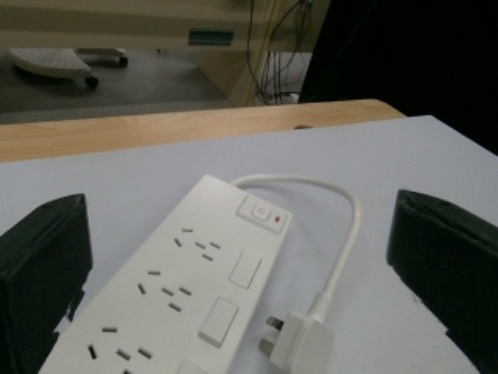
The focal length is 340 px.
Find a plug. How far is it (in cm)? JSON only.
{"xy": [301, 351], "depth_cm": 18.2}
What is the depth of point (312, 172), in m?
0.377
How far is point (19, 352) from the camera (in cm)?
6.1
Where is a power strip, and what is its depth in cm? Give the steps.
Pixel: (161, 324)
Edge pixels: (129, 260), (234, 353)
Size in pixels = sqrt((234 - 129)**2 + (353 - 260)**2) = 140 px
Actual size ~ 8.5 cm
Distance from the camera = focal length * actual size / size in pixels = 340 * 8.5 / 140 = 20.6 cm
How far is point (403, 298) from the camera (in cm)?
26.8
